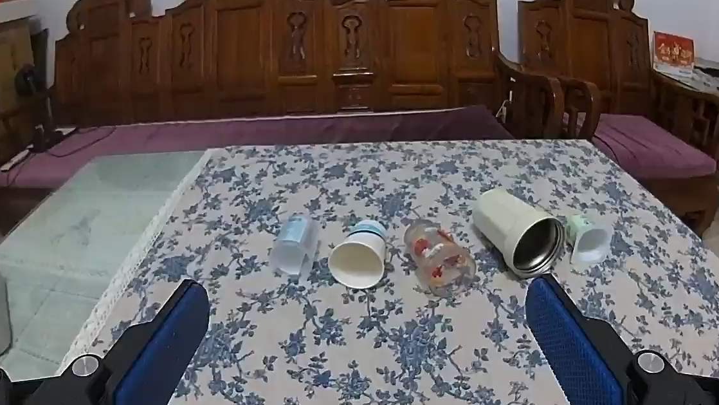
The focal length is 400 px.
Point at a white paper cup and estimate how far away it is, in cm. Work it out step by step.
Pixel: (359, 261)
Opposite edges: (329, 254), (386, 254)
Apparent size = 386 - 329 = 57 px
Actual size ~ 7.2 cm
Distance = focal length * actual size / apparent size = 400 * 7.2 / 57 = 50.5 cm
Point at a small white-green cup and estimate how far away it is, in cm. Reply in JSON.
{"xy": [588, 238], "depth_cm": 51.4}
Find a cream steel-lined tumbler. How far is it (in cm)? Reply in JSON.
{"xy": [518, 234], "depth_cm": 47.6}
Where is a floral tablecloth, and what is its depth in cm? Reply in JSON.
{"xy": [369, 375], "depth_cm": 37.5}
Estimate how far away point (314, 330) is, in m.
0.43
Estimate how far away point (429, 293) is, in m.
0.49
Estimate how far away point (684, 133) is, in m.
1.26
